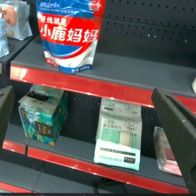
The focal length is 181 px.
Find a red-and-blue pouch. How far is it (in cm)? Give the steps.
Pixel: (71, 33)
Edges: (41, 36), (98, 36)
Apparent size = 98 - 41 = 57 px
Real size ≈ 13.2 cm
Depth = focal length * real size / apparent size = 181 * 13.2 / 57 = 41.9 cm
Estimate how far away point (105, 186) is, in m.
0.93
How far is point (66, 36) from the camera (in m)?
0.39
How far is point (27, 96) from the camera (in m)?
0.65
